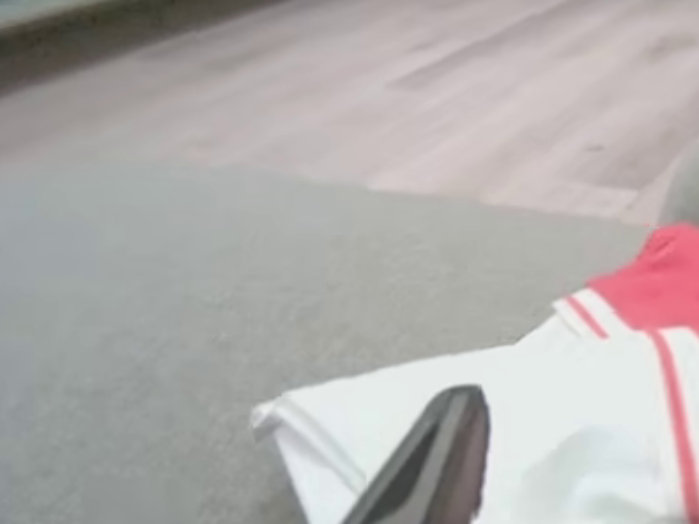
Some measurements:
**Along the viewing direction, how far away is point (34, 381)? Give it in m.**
0.358 m

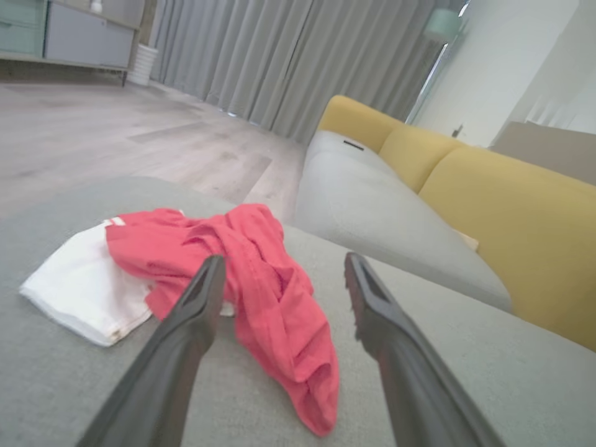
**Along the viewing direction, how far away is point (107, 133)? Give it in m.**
1.532 m

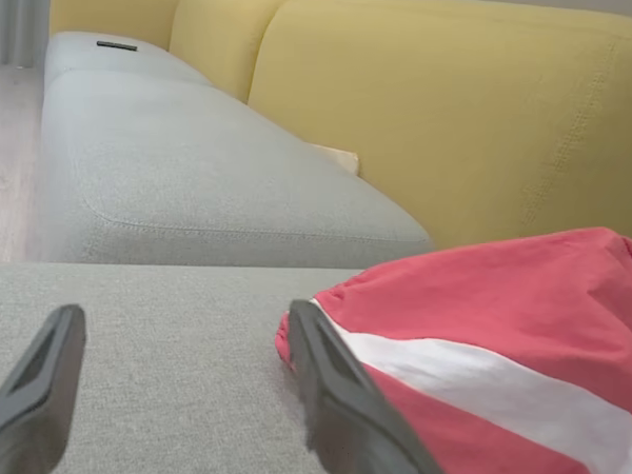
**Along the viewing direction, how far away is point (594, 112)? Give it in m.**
0.759 m

